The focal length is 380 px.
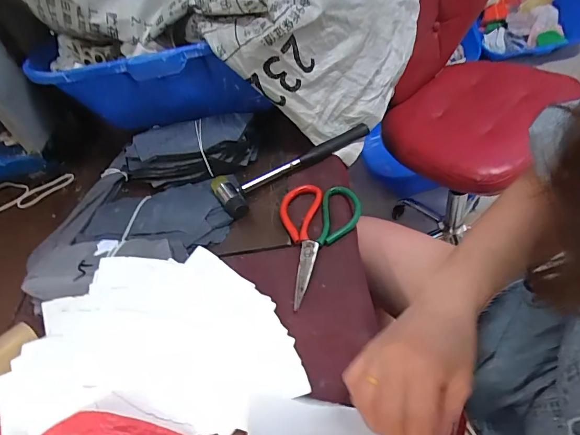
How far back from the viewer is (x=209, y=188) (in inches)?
22.94

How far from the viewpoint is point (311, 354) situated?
0.412 meters

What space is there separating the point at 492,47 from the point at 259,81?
5.971ft

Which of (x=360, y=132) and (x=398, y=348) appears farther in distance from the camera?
(x=360, y=132)

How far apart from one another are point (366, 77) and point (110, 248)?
45.5 cm

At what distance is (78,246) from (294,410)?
333 mm

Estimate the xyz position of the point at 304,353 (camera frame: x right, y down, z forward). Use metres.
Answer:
(0.015, 0.146, 0.413)

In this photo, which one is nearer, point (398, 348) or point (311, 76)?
point (398, 348)

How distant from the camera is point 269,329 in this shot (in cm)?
43.3

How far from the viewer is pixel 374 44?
626 mm

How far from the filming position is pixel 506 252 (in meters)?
0.329

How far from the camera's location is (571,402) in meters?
0.270

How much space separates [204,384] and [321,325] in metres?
0.139

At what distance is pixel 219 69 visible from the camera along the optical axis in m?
0.559

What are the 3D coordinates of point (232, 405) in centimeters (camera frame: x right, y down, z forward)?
(-5.8, 19.0, 38.9)

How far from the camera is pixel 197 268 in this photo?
0.445 m

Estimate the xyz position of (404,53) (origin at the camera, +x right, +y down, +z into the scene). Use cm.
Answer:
(19.0, -27.2, 63.6)

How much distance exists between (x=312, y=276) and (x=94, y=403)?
260 millimetres

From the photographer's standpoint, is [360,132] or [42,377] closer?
[42,377]

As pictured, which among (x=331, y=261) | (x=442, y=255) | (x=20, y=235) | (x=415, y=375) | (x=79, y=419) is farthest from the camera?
(x=20, y=235)

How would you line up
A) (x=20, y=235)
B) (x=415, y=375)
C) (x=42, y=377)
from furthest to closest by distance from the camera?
(x=20, y=235) → (x=42, y=377) → (x=415, y=375)

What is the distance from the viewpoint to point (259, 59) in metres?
0.509

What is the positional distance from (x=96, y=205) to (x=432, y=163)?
0.638 metres
